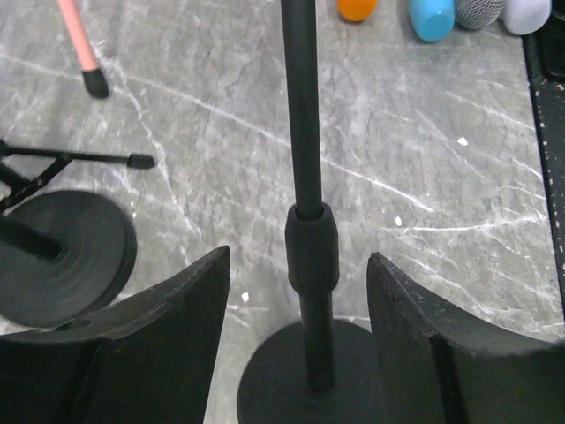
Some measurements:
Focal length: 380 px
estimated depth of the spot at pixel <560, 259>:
30.0 cm.
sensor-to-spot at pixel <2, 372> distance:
4.6 cm.
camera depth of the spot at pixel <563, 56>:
36.9 cm.
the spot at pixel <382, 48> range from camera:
39.7 cm.
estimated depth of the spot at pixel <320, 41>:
40.4 cm.
